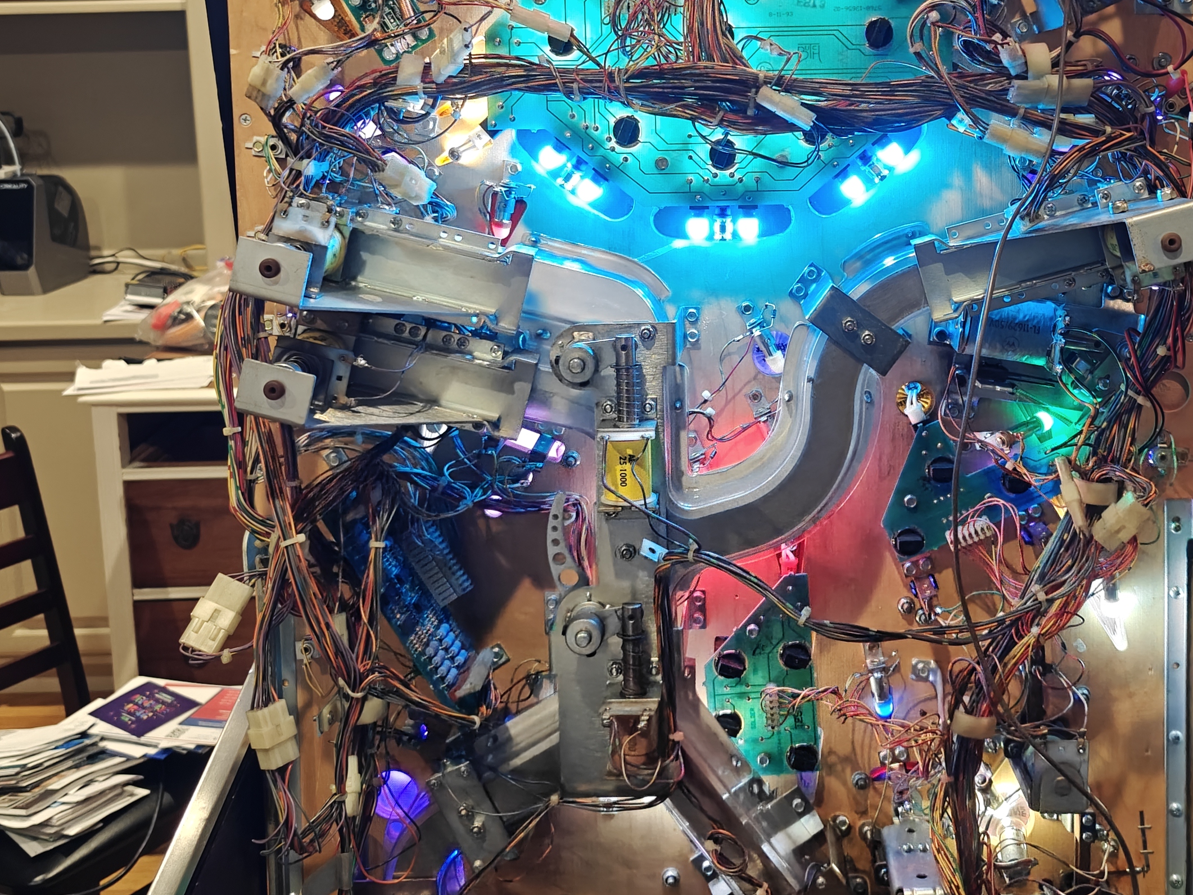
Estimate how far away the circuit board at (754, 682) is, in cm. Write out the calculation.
Endpoints: (789, 573), (807, 793)
Physical size ≈ 13.6 cm
Apparent size = √((807 - 789)² + (793 - 573)²) = 221 px
Focal length ≈ 1560 px
Distance from the camera = focal length × physical size / apparent size = 1560 × 13.6 / 221 = 96.0 cm
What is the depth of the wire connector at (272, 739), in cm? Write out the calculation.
Endpoints: (272, 701), (272, 770)
Physical size ≈ 4.2 cm
Apparent size = 770 - 701 = 69 px
Distance from the camera = focal length × physical size / apparent size = 1560 × 4.2 / 69 = 95.0 cm
